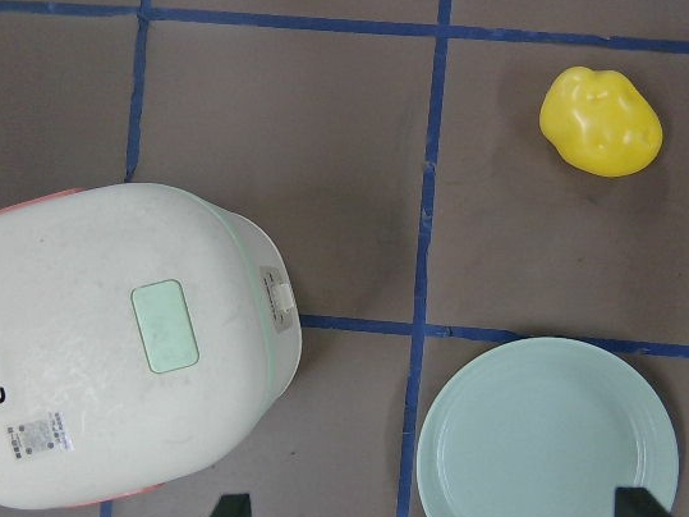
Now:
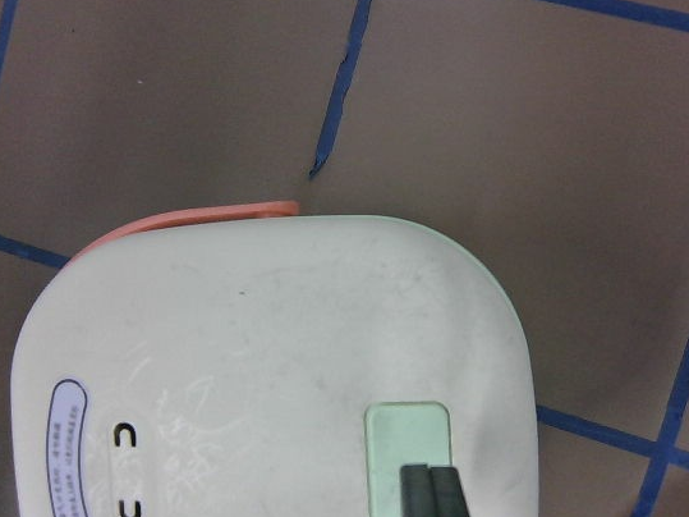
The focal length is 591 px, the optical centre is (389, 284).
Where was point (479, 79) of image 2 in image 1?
[236, 90]
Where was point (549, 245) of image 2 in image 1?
[309, 199]
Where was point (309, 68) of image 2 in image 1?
[109, 103]
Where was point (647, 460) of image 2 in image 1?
[409, 337]
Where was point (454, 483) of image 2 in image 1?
on the gripper
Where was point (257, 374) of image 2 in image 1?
[60, 287]
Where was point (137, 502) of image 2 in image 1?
[1, 387]
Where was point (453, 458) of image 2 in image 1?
[188, 309]
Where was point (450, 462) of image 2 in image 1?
[186, 312]
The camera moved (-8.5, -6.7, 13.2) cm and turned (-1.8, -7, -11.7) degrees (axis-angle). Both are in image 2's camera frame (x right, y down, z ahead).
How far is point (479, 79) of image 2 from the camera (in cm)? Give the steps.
Same point in image 1: (236, 90)
Lens distortion: small
Corrected for the turn = (236, 90) rotated by (1.8, 7, 11.7) degrees = (353, 54)
Disparity in x = 353 - 479 = -126 px
Pixels from centre = 353 - 389 = -36 px
Depth = (focal length × move right - pixels from centre × move ahead) / disparity = (591 × (-8.5) - (-36) × 13.2) / (-126) = (-5023.5 - (-475.2)) / (-126) = -4548.3 / (-126) = 36.1 cm
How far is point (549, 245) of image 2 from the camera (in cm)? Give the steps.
Same point in image 1: (309, 199)
Lens distortion: small
Corrected for the turn = (309, 199) rotated by (1.8, 7, 11.7) degrees = (402, 174)
Disparity in x = 402 - 549 = -147 px
Pixels from centre = 402 - 389 = 13 px
Depth = (focal length × move right - pixels from centre × move ahead) / disparity = (591 × (-8.5) - 13 × 13.2) / (-147) = (-5023.5 - 171.6) / (-147) = -5195.1 / (-147) = 35.3 cm
